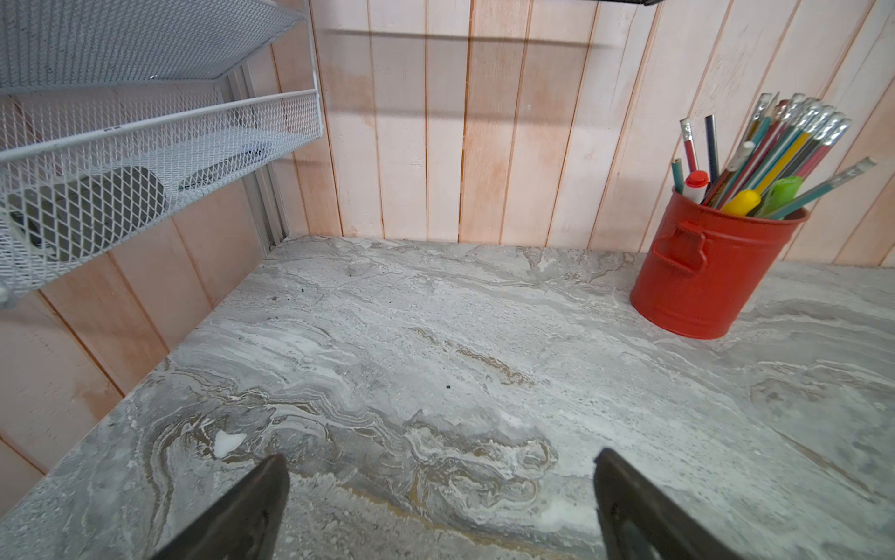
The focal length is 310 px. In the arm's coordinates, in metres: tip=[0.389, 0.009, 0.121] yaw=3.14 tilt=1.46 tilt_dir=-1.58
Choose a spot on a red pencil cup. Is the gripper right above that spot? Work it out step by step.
Red pencil cup: at (713, 253)
Spot straight below the gripper: below the picture
Gap right in the picture ≈ 0.232 m
Gap up in the picture ≈ 0.182 m
Picture right, in the arm's axes = (cos(yaw), sin(yaw)) = (cos(3.14), sin(3.14)) = (-1.000, 0.002)
Picture up, in the arm's axes = (-sin(yaw), cos(yaw)) = (-0.002, -1.000)
Move = gap right × picture right + gap up × picture up = 0.232 × (-1.000, 0.002) + 0.182 × (-0.002, -1.000) = (-0.232, -0.182) m
Target = tip + move = (0.389, 0.009) + (-0.232, -0.182) = (0.157, -0.173) m
Distance to move = √((-0.232)² + (-0.182)²) = 0.295 m
Lined up (within 0.02 m)? 0.295 ≥ 0.02, so no
